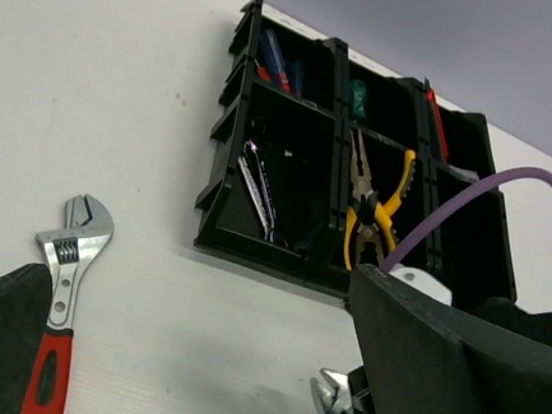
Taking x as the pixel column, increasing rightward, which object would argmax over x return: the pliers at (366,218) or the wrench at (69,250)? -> the pliers
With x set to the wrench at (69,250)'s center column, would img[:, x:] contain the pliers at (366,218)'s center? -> yes
